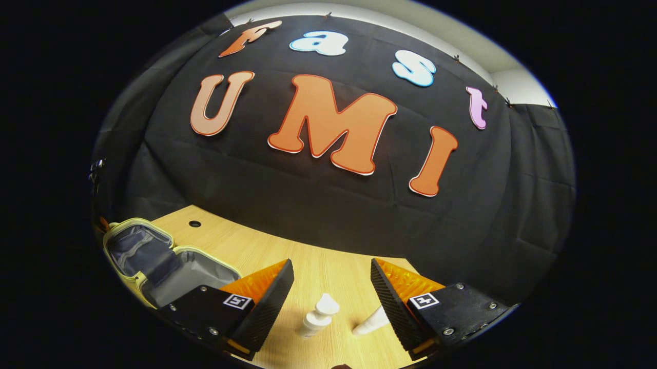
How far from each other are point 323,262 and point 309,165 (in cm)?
39.1

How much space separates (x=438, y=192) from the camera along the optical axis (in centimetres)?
56.6

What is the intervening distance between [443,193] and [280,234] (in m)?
0.685

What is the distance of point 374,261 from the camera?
0.136 m

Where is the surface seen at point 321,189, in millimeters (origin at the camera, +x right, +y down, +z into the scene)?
(-30, -1, 546)

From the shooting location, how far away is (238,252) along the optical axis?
1.462 feet

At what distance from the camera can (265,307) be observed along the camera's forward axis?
6.8cm

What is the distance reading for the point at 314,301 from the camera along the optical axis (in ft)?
1.169

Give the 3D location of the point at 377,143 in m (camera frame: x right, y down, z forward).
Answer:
(0.148, -0.169, 0.495)

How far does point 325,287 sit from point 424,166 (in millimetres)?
568

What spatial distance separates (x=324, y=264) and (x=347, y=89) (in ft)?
2.246

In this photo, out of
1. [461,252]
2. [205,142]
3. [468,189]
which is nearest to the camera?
[205,142]

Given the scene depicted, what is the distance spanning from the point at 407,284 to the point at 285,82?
61.5 centimetres

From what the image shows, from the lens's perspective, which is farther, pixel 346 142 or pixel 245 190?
pixel 245 190

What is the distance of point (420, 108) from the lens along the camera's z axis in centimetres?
46.6

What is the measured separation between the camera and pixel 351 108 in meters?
0.456

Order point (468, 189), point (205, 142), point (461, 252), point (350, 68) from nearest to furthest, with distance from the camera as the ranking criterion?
1. point (350, 68)
2. point (205, 142)
3. point (468, 189)
4. point (461, 252)

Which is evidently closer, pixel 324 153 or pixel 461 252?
pixel 324 153

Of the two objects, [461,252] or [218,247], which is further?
[461,252]

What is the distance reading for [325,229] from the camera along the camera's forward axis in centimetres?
60.8

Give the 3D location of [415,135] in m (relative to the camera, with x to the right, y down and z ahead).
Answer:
(0.293, -0.214, 0.494)

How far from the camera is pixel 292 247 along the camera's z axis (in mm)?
590

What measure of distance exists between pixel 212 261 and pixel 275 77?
0.649m
